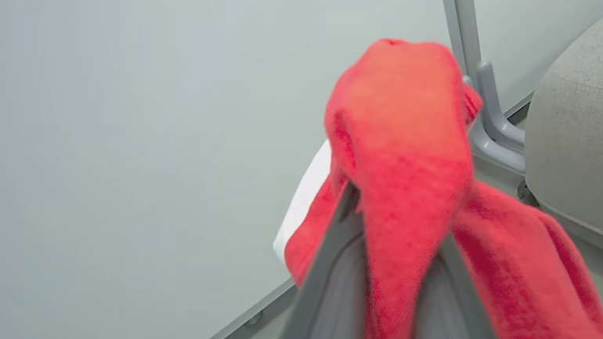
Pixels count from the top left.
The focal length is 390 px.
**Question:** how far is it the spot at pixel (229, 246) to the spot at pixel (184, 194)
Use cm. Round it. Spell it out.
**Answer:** twelve centimetres

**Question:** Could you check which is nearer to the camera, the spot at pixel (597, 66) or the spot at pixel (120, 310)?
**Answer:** the spot at pixel (597, 66)

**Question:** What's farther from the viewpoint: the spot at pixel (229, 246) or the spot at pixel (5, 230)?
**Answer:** the spot at pixel (229, 246)

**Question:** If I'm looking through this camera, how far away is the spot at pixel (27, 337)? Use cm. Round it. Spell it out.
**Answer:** fifty-six centimetres

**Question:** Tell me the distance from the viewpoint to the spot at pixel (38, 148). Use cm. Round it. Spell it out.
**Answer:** forty-eight centimetres

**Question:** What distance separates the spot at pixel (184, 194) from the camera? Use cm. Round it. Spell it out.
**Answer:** fifty-eight centimetres

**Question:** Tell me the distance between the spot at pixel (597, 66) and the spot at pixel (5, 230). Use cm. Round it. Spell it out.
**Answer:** seventy-five centimetres

